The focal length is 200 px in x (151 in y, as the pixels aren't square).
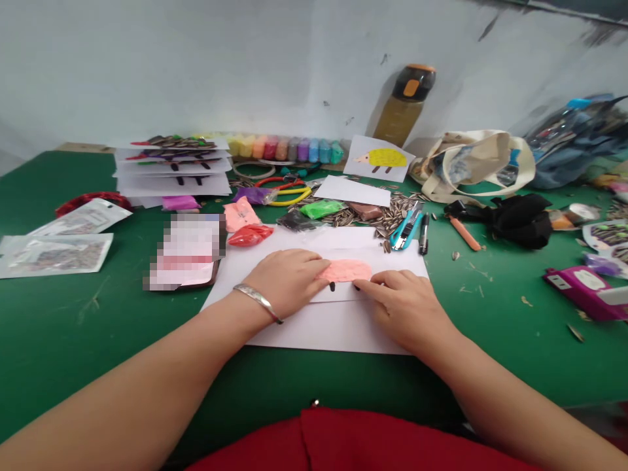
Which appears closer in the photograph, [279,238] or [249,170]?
[279,238]

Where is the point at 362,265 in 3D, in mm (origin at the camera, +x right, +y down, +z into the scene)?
(76, 61, 308)

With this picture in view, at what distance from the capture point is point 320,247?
32.7 centimetres

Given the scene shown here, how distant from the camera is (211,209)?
0.37 meters

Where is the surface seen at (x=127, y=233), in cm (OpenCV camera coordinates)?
(-28.3, -0.5, 32.9)

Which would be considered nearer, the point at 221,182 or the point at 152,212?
the point at 152,212

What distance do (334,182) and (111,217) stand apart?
39.2 cm

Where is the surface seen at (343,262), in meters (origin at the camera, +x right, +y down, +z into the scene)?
(0.047, 0.055, 0.310)

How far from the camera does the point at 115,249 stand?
308 millimetres

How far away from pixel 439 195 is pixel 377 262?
27.3cm

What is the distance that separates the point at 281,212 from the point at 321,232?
0.10 meters

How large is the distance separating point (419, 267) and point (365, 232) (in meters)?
0.12

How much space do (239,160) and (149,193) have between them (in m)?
0.20

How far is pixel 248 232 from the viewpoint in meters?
0.31

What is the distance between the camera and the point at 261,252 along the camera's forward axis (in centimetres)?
31.6

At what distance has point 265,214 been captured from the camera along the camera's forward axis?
386 millimetres

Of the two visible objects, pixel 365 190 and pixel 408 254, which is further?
pixel 365 190

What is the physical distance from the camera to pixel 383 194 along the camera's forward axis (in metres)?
0.42

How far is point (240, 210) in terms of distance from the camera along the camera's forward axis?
1.187 ft

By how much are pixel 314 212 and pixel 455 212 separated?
277mm

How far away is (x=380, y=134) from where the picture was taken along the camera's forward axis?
1.397 feet
